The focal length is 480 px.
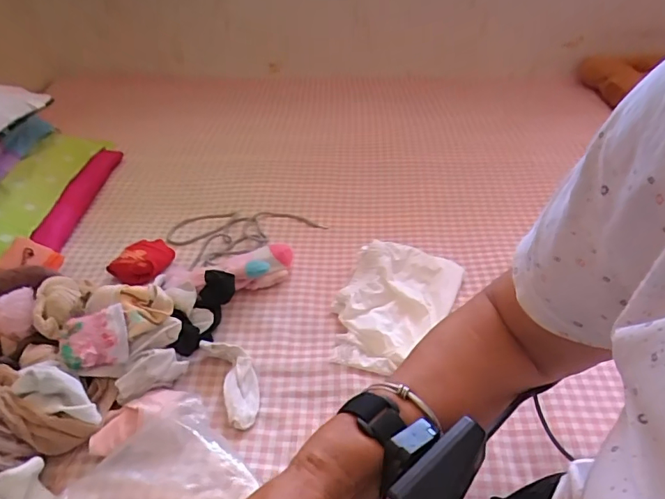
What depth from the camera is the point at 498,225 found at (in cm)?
102.7

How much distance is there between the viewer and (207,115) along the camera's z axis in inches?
47.33

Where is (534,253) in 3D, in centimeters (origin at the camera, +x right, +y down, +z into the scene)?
(12.0, 0.2, 28.1)

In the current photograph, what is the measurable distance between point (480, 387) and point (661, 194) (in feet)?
0.596

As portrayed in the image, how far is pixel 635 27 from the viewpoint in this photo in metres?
1.251

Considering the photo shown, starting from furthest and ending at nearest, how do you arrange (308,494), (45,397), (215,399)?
(215,399), (45,397), (308,494)

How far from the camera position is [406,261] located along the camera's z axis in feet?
2.376

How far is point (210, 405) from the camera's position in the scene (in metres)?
0.576

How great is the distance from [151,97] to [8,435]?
961 mm

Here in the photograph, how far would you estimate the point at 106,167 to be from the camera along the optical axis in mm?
935

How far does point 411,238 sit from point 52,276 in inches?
27.92

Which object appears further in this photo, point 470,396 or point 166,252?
point 166,252

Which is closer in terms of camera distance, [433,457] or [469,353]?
[433,457]

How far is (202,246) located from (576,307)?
676 millimetres

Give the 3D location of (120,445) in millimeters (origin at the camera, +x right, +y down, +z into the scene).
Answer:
(-225, 209, 505)

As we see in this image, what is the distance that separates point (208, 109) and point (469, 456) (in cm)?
109.7

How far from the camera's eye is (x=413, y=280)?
2.353 feet

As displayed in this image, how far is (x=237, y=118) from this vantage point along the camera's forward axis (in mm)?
1219

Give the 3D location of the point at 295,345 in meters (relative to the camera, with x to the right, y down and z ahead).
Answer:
(-0.051, 0.131, 0.648)

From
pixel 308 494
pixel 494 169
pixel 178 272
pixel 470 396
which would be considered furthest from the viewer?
pixel 494 169

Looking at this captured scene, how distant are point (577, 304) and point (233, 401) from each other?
1.375 ft

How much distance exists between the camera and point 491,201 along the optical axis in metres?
1.027

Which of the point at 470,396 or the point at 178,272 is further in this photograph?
the point at 178,272
